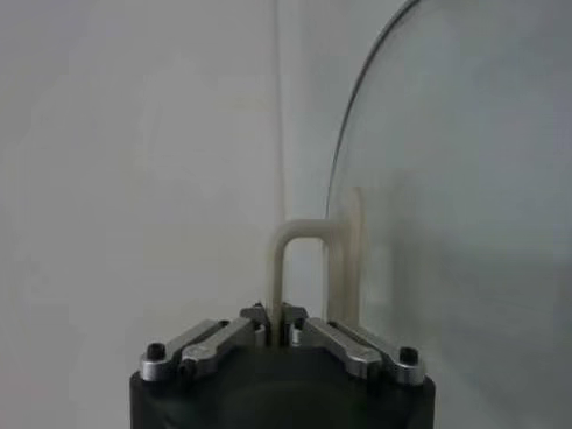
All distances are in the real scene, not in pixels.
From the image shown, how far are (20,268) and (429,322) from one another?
575mm

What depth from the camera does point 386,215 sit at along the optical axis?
0.280 meters

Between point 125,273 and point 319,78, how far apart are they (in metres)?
0.392

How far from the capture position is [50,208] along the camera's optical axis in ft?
1.781

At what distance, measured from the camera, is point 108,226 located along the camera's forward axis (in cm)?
55.5

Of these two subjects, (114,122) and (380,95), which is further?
(114,122)

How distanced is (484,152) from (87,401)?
0.639 meters

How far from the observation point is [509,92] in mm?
161

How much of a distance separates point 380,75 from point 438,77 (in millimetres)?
73

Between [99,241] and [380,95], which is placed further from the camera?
[99,241]

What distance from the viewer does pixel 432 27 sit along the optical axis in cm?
21.2

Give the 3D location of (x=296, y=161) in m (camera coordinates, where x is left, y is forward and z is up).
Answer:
(-0.014, 0.549, 0.075)

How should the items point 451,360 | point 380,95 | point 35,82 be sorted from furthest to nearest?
point 35,82 > point 380,95 > point 451,360

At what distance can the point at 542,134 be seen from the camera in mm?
147

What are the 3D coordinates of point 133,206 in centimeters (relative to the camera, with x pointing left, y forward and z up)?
(22.9, 55.8, 1.1)

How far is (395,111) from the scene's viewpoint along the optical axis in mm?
256

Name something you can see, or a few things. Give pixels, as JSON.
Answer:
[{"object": "handle", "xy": [301, 233]}, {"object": "glass", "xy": [488, 210]}]

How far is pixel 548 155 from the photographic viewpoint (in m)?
0.145
